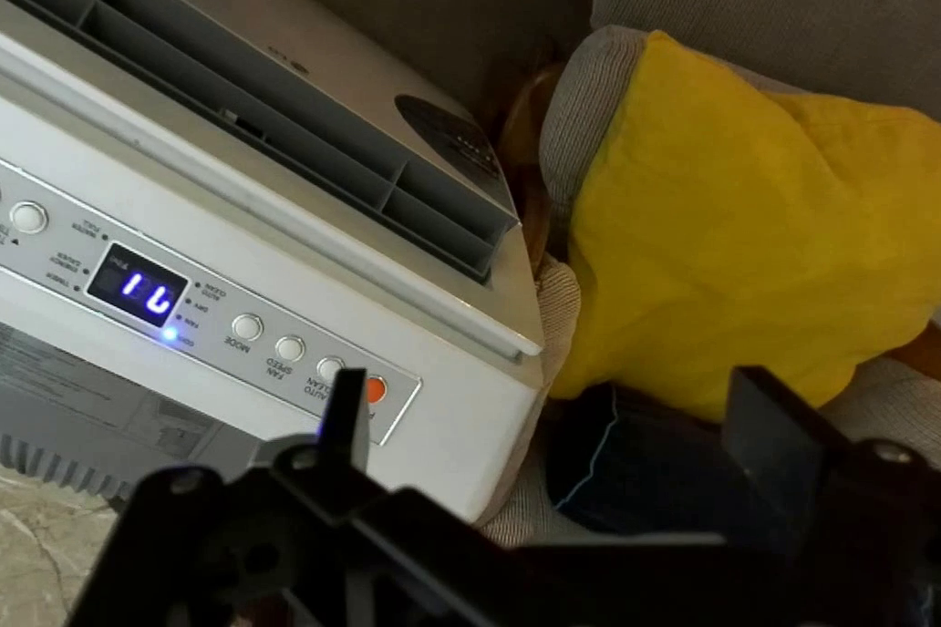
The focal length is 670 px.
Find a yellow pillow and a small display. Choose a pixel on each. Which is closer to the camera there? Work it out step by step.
Yellow pillow: at (788, 215), depth: about 60.5 cm
Small display: at (135, 283), depth: about 33.5 cm
Depths: 33.5 < 60.5
Closer to the camera: small display
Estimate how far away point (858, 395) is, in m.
0.786
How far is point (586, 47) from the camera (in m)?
0.683
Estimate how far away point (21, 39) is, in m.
0.306
